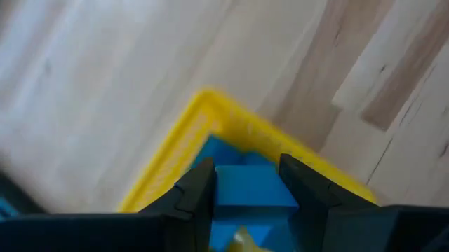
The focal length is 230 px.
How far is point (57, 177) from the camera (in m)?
0.22
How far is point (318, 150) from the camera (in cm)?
17.4
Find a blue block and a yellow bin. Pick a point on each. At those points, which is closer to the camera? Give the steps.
Blue block: pixel (255, 200), depth ~ 8.3 cm
Yellow bin: pixel (214, 115), depth ~ 14.5 cm
Depths: 8.3 < 14.5
Answer: blue block
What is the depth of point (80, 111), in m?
0.22
